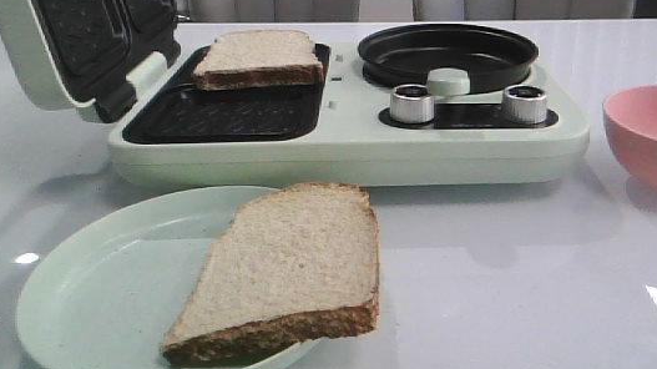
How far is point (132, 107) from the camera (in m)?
0.482
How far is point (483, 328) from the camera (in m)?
0.342
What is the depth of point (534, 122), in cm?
44.5
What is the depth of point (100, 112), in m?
0.450
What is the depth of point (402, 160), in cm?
42.9
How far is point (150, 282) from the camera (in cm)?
36.8
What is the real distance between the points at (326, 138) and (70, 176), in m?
0.235
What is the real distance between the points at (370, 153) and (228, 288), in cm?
14.0
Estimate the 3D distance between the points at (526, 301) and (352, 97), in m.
0.225
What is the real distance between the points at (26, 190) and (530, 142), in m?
0.392
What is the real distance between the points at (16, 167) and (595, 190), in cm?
48.4
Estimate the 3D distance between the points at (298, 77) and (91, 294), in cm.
24.3
